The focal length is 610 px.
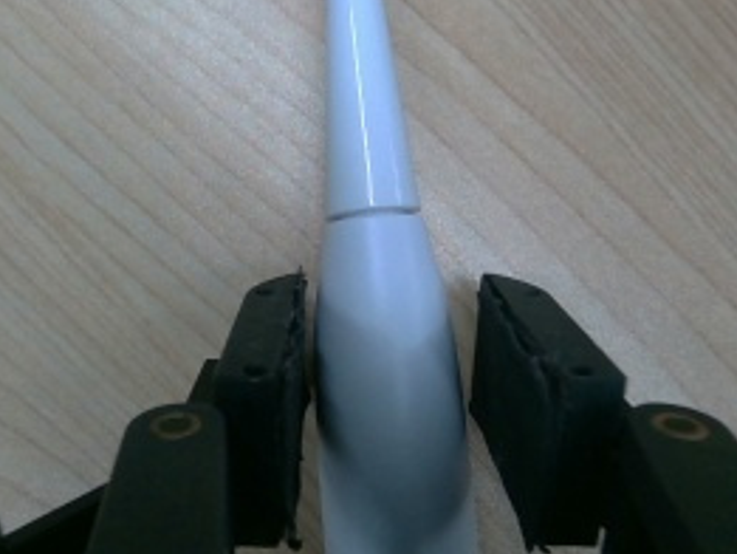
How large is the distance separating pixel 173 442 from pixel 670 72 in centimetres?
11.0

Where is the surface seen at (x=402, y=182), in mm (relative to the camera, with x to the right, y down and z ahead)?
(5, -13, 86)

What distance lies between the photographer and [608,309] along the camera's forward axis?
117mm

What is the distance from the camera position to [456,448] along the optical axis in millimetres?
86

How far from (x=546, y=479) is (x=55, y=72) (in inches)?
4.25

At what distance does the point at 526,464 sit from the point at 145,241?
0.249 feet

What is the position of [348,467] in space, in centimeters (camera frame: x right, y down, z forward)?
(-0.3, 2.7, 8.5)

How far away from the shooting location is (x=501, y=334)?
8.5 cm

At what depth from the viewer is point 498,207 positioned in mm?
116

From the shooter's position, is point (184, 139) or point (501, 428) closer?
point (501, 428)

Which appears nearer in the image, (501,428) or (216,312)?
(501,428)

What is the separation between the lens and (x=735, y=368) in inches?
4.64

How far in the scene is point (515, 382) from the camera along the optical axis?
3.20 inches

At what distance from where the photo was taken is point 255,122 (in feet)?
0.37

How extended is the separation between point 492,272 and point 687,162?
43mm

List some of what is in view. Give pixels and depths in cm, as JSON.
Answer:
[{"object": "electric toothbrush", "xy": [374, 159], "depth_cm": 8.6}]

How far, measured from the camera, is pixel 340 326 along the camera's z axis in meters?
0.09

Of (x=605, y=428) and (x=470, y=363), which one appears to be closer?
(x=605, y=428)
